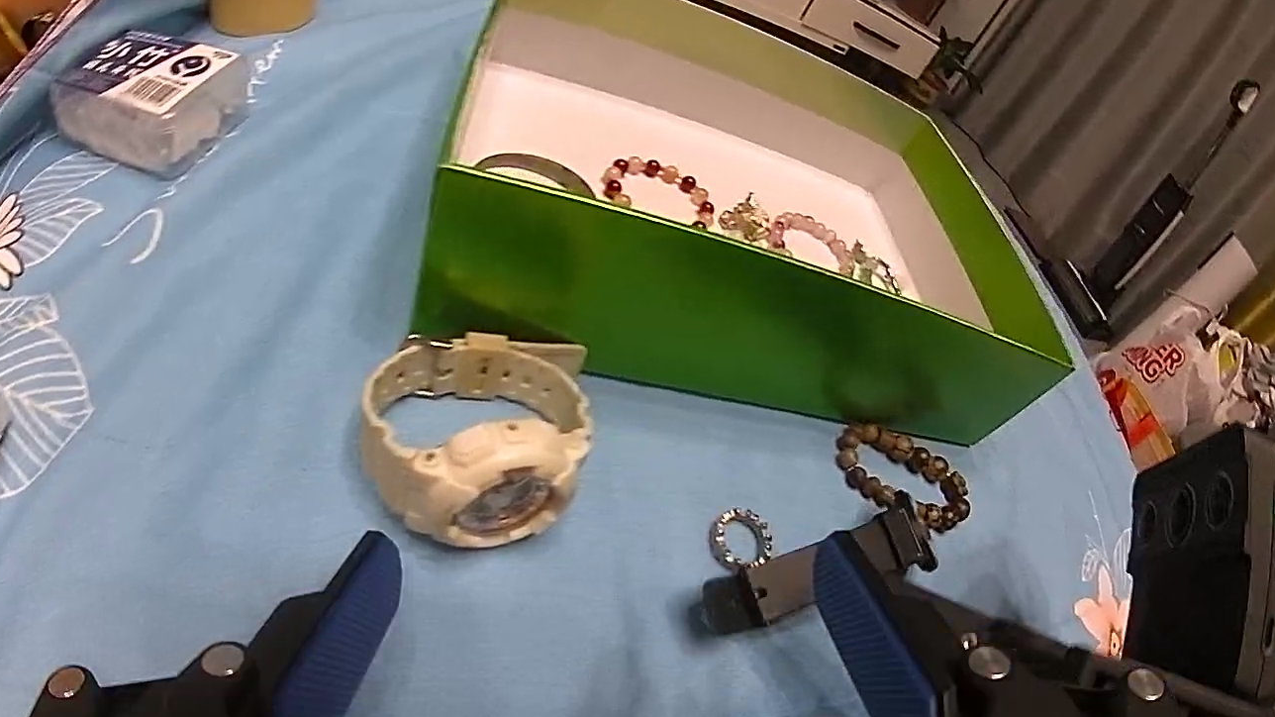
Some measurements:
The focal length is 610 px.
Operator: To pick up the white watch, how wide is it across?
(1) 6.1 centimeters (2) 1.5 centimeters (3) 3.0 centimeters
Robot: 1
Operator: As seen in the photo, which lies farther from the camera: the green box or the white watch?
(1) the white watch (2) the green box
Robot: 2
